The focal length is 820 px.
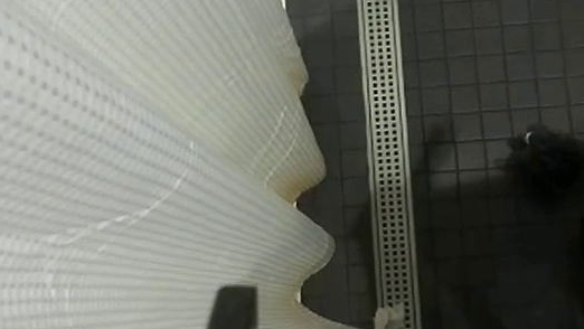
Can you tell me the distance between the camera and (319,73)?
1.59 m

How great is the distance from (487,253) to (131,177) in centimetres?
107.3

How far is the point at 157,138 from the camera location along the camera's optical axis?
50.8 cm

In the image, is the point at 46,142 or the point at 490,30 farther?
the point at 490,30

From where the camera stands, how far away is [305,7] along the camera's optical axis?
1621 mm

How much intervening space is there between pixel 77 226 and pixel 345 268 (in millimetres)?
1034

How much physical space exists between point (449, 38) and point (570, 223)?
412 millimetres

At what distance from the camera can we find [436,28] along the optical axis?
61.74 inches

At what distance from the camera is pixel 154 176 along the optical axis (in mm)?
529

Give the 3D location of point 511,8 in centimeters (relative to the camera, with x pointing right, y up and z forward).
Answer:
(41.4, 29.2, 155.8)

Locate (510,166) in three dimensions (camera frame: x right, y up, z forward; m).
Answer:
(0.401, -0.003, 1.493)

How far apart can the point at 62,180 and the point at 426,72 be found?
119.4 centimetres

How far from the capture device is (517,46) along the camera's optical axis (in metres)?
1.54

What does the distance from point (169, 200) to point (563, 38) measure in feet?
3.78

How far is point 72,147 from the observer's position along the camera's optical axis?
0.41 metres

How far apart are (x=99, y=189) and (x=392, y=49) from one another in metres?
1.16

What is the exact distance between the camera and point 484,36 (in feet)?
5.09

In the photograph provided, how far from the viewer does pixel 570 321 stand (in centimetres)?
141.2

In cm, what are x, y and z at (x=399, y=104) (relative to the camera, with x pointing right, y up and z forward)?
(20.3, 11.1, 154.7)
